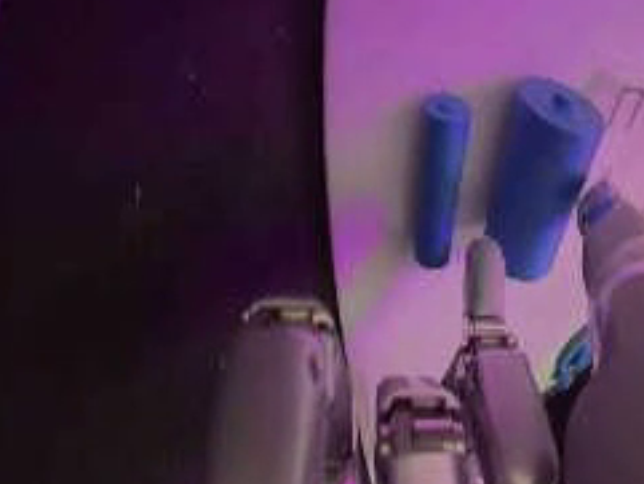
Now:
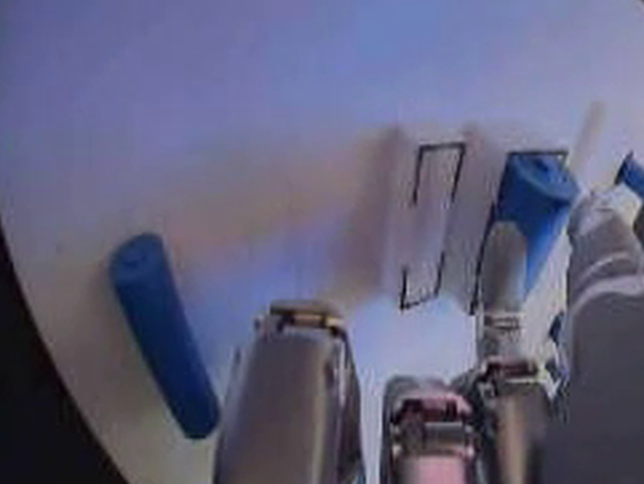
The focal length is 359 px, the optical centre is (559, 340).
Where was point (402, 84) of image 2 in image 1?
[611, 32]
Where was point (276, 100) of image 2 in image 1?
[541, 19]
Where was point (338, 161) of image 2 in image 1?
[562, 77]
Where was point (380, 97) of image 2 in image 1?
[597, 38]
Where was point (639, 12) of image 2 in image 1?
out of view
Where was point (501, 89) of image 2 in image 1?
out of view
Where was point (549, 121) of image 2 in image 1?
out of view
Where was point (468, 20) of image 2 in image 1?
out of view
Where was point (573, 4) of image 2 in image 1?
out of view
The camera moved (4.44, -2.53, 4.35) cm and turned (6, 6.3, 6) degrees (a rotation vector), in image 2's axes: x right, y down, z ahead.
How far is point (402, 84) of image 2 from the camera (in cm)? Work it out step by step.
In image 1: (611, 32)
Lens distortion: too large to triangulate
Depth by eye ≈ 9.2 cm
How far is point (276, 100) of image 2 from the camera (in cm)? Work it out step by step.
In image 1: (541, 19)
Lens distortion: too large to triangulate
Depth by eye ≈ 6.5 cm
